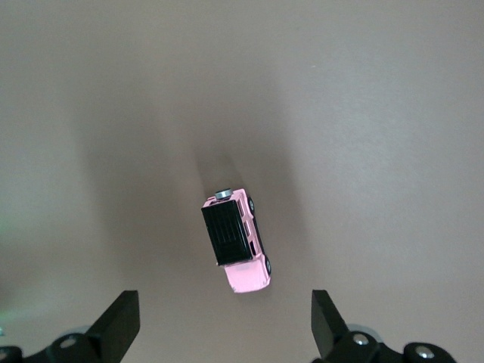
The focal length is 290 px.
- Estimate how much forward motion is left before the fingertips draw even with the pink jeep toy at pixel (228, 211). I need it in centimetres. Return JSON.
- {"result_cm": 16.2}
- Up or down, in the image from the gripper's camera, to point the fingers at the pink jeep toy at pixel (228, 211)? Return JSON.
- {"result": "up"}
